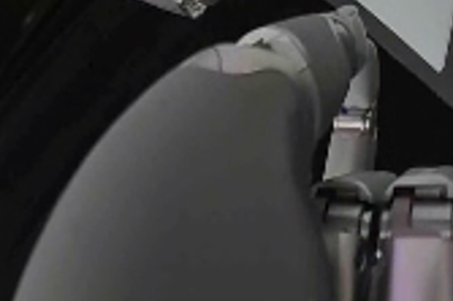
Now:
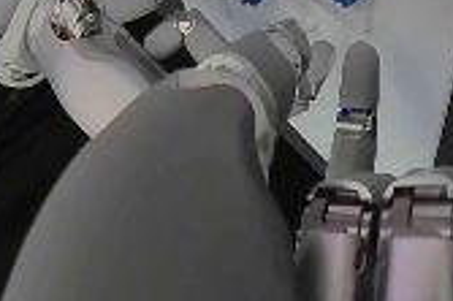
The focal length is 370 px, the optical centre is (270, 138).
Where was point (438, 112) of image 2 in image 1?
out of view
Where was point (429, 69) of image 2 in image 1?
out of view
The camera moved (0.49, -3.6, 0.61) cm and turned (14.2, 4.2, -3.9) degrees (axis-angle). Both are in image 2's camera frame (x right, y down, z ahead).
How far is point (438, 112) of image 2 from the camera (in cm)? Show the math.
In image 1: out of view, so can't triangulate
Estimated depth ≈ 18.6 cm
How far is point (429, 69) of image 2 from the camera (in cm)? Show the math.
In image 1: out of view, so can't triangulate
Estimated depth ≈ 17.5 cm
